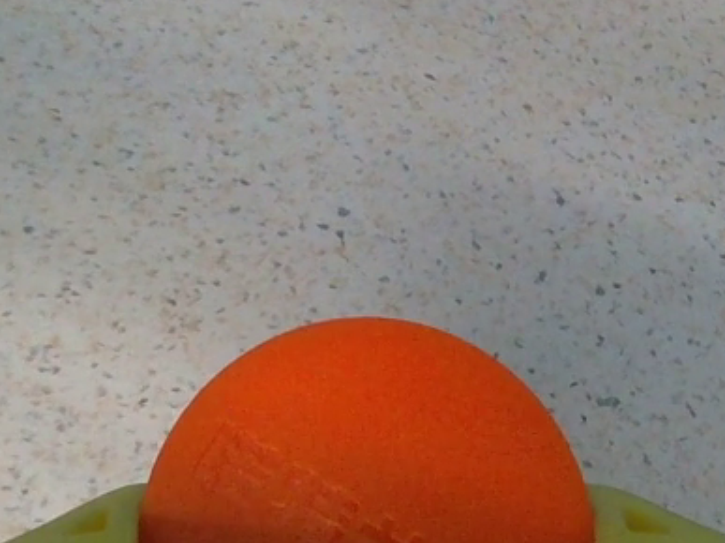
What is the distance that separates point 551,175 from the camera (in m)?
0.269

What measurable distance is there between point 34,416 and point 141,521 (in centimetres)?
16.8

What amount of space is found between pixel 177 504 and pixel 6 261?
20.0 centimetres

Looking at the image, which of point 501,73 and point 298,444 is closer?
point 298,444

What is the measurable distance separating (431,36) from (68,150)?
0.148m

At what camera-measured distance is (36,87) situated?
0.922 feet

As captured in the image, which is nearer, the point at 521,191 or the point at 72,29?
the point at 521,191

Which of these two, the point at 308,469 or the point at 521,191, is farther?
the point at 521,191

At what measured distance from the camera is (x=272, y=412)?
0.084 meters

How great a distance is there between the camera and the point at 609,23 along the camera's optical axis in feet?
0.989

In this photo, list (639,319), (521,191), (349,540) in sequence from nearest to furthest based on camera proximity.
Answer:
(349,540) < (639,319) < (521,191)

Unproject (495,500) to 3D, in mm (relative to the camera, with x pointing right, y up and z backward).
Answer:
(14, -25, -79)

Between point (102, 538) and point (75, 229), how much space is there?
0.197 m

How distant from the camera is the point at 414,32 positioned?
297 millimetres

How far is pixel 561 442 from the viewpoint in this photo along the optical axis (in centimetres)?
8.2

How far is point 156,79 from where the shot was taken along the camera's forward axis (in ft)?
0.932

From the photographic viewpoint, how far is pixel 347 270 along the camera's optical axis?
251 mm

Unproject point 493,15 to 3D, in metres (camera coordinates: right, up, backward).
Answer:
(0.054, 0.106, -0.302)

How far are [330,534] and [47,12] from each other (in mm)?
286

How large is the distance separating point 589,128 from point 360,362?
0.725 feet

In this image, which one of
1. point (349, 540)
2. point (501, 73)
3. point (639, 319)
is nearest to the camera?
point (349, 540)

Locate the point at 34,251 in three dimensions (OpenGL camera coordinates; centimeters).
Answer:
(-11.3, 0.7, -25.1)

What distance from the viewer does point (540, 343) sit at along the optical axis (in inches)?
9.49
